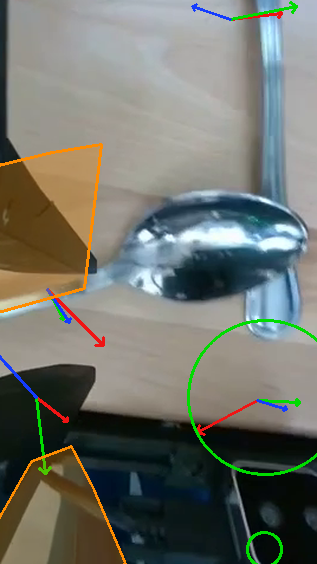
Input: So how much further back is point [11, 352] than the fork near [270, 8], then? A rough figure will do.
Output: By about 41 mm.
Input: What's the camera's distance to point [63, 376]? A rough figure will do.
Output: Depth: 91 mm.
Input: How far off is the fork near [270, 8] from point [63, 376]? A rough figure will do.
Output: Estimated: 119 mm.
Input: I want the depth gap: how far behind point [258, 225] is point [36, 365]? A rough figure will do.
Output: 37 mm, approximately.
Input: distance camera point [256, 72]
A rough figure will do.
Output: It's 120 mm away.
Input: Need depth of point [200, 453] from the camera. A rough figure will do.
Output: The depth is 162 mm.
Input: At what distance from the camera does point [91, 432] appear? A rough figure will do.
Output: Estimated at 162 mm.
